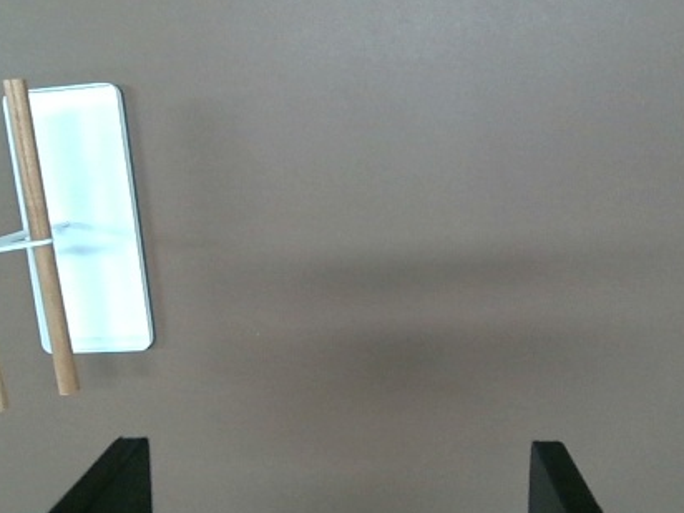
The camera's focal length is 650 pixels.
1. Report the point-to-point distance between the spot at 480,266 and the spot at 166,22. I need it in m. Round it.
0.33 meters.
2. How far does the spot at 153,322 sit from the spot at 15,381 in m? Round it.
0.16 meters.
3. How far off is the spot at 32,95 from the spot at 555,307 in m? Round it.
0.49 meters.
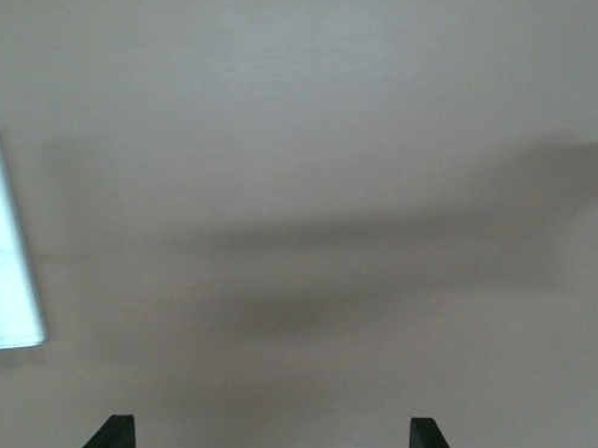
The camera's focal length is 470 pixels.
4. Report the point-to-point distance between the spot at 201,420 and the spot at 334,354. I need it in m. Round it.
0.18 meters.
5. How far does the spot at 370,127 sit from the spot at 109,423 in m? Round it.
0.39 meters.
6. How far off is the spot at 49,93 from the spot at 163,219 in m? Round it.
0.16 meters.
